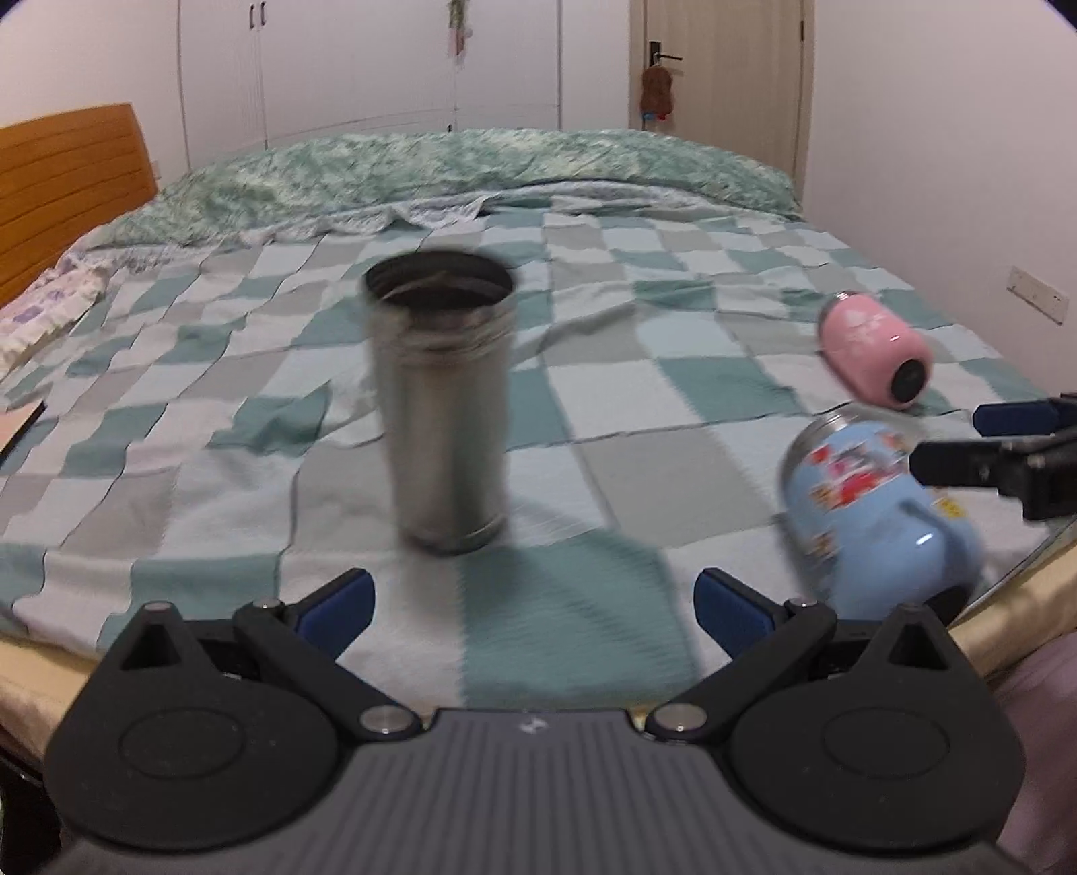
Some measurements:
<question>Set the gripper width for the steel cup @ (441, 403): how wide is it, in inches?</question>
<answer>about 2 in</answer>
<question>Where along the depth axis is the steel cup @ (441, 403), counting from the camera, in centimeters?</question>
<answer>about 20 cm</answer>
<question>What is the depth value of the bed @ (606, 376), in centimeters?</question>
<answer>about 42 cm</answer>
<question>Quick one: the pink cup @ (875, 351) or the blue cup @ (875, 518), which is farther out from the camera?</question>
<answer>the pink cup</answer>
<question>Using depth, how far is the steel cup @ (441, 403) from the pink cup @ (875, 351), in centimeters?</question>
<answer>about 37 cm</answer>
